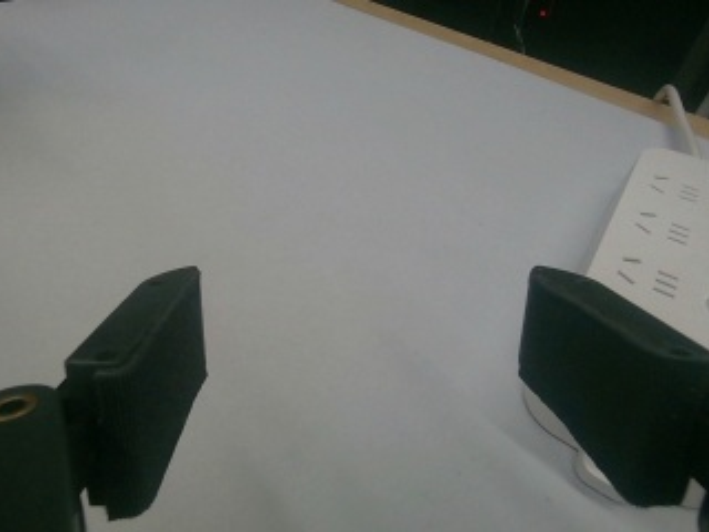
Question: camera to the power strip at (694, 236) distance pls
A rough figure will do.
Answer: 230 mm.

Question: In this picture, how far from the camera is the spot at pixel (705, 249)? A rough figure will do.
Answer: 224 mm.

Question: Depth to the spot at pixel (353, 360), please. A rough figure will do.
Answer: 195 mm.

